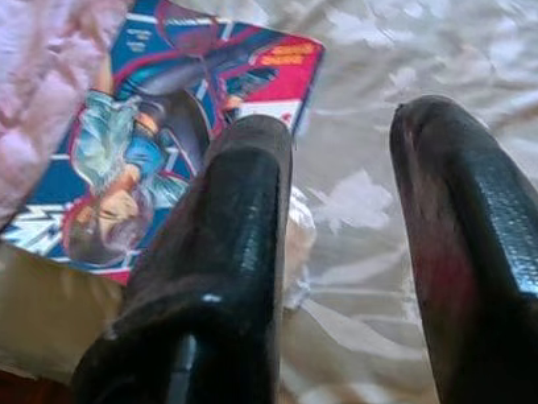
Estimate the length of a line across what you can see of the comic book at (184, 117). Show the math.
Actual size ≈ 20.8 cm
Endpoints: (95, 272), (239, 23)
Apparent size = sqrt((239 - 95)^2 + (272 - 23)^2) = 288 px
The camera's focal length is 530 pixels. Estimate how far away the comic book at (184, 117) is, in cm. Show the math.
Distance from the camera = focal length * actual size / apparent size = 530 * 20.8 / 288 = 38.3 cm
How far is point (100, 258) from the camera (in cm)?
33.4
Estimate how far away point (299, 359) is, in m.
0.34
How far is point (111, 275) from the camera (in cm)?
33.0
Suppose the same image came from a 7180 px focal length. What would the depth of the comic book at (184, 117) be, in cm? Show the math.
Distance from the camera = focal length * actual size / apparent size = 7180 * 20.8 / 288 = 518.6 cm
